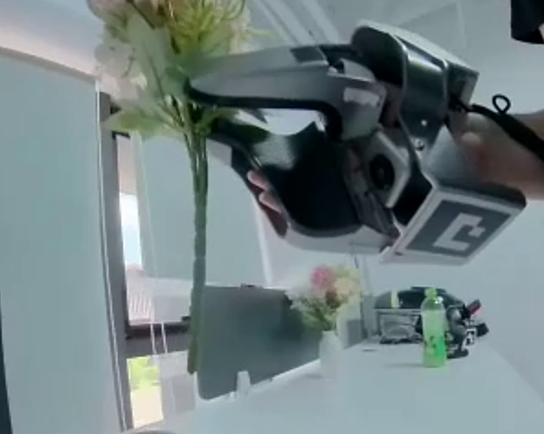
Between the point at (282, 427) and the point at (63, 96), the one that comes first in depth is the point at (282, 427).
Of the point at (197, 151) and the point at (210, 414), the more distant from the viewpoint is the point at (210, 414).
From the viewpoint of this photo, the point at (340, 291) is 672 mm away.
